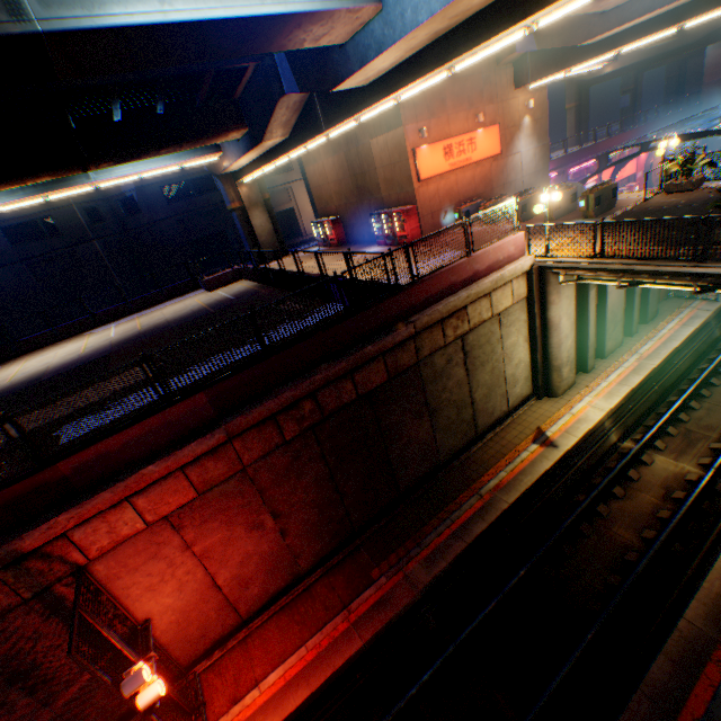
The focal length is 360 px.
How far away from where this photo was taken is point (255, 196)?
91.1ft

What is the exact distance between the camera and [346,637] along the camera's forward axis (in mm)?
9664

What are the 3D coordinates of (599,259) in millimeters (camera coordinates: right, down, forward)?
(7590, -3197, 11430)

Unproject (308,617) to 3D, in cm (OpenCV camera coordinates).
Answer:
(-151, 742, 1039)

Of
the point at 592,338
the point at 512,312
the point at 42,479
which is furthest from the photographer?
the point at 592,338

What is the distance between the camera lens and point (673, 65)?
2213 inches

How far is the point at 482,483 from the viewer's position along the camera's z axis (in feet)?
41.8

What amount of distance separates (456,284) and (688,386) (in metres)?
12.1

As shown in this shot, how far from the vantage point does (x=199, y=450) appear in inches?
329

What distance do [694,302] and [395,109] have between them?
18.7 m

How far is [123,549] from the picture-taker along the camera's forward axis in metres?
8.17

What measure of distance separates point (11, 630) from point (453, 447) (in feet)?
41.6

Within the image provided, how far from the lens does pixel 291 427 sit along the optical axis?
31.8ft

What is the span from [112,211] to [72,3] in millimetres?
34796

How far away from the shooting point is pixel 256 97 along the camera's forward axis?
15680 millimetres

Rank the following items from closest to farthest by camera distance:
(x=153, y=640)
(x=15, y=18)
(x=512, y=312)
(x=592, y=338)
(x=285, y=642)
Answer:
(x=15, y=18) < (x=153, y=640) < (x=285, y=642) < (x=512, y=312) < (x=592, y=338)

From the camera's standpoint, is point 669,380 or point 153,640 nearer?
point 153,640

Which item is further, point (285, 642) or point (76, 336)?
point (76, 336)

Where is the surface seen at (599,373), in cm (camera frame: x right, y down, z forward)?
(1080, 58, 1627)

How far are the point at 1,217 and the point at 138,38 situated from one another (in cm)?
3292

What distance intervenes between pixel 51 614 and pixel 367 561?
784cm

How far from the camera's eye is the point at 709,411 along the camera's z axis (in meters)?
14.4

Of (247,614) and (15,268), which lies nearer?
(247,614)
